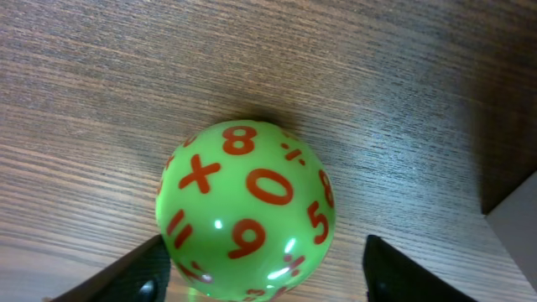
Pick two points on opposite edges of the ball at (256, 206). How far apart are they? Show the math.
True size ≈ 5.8 cm
Opposite edges: (166, 243), (328, 178)
Apparent size = √((328 − 166)² + (243 − 178)²) = 175 px
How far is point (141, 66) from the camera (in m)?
0.10
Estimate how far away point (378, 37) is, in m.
0.09
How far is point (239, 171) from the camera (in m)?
0.08
